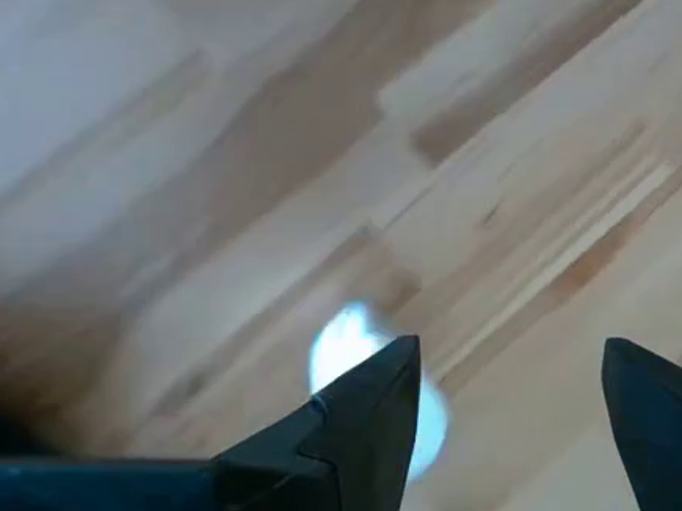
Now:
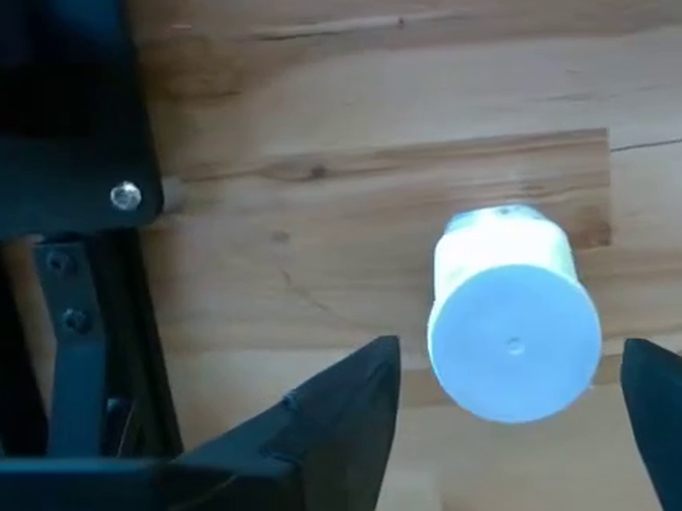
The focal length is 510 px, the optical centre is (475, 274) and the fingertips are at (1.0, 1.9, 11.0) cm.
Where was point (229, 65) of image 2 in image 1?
[77, 361]
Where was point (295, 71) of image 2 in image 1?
[130, 332]
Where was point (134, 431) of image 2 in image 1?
out of view
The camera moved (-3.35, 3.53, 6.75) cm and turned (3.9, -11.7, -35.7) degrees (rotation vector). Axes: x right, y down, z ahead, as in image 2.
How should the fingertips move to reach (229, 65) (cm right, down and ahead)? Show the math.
Match in image 1: (77, 361)
Lens distortion: small
With the camera's turn undone = (77, 361) rotated by (-3.9, 11.7, 35.7) degrees = (230, 192)
Shift in y = 192 − 65 = 127 px
Pixels from centre = 192 − 274 = -82 px
Depth = (focal length × move down − pixels from centre × move ahead) / shift = (510 × 3.53 − (-82) × 6.75) / 127 = (1800.3 − (-553.5)) / 127 = 2353.8 / 127 = 18.5 cm
Right of the camera = (x − centre x) × depth / focal length = (229 − 475) × 18.5 / 510 = -8.9 cm
Down from the camera = (y − centre y) × depth / focal length = (65 − 274) × 18.5 / 510 = -7.6 cm
Offset = (right, down, depth) − fingertips = (-8.9, -7.6, 18.5) − (1.0, 1.9, 11.0) = (-9.9, -9.5, 7.5) cm
Between the fingers? no
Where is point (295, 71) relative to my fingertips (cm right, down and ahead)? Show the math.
Match in image 1: (130, 332)
Lens distortion: small
With the camera's turn undone = (130, 332) rotated by (-3.9, 11.7, 35.7) degrees = (278, 196)
Shift in y = 196 − 71 = 125 px
Pixels from centre = 196 − 274 = -78 px
Depth = (focal length × move down − pixels from centre × move ahead) / shift = (510 × 3.53 − (-78) × 6.75) / 125 = (1800.3 − (-526.5)) / 125 = 2326.8 / 125 = 18.6 cm
Right of the camera = (x − centre x) × depth / focal length = (295 − 475) × 18.6 / 510 = -6.6 cm
Down from the camera = (y − centre y) × depth / focal length = (71 − 274) × 18.6 / 510 = -7.4 cm
Offset = (right, down, depth) − fingertips = (-6.6, -7.4, 18.6) − (1.0, 1.9, 11.0) = (-7.6, -9.3, 7.6) cm
Between the fingers? no
